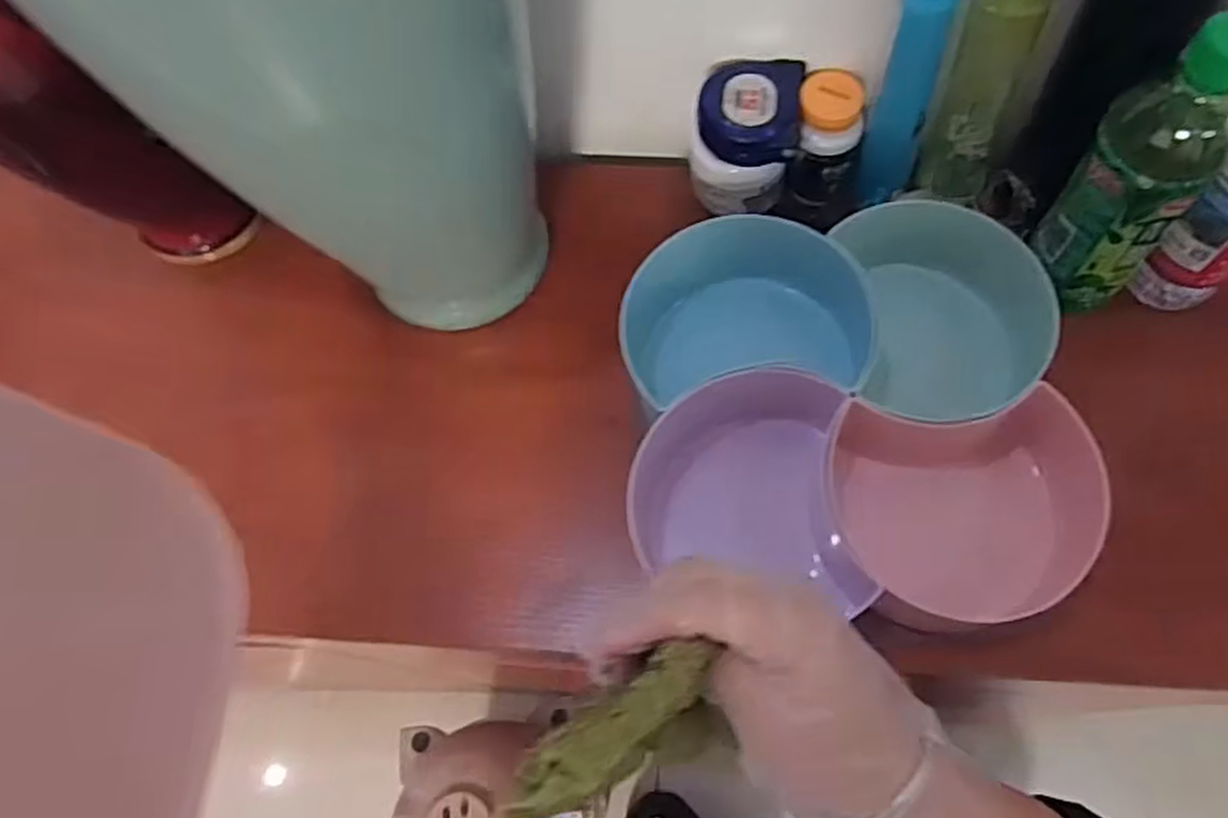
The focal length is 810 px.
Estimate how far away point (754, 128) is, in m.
0.509
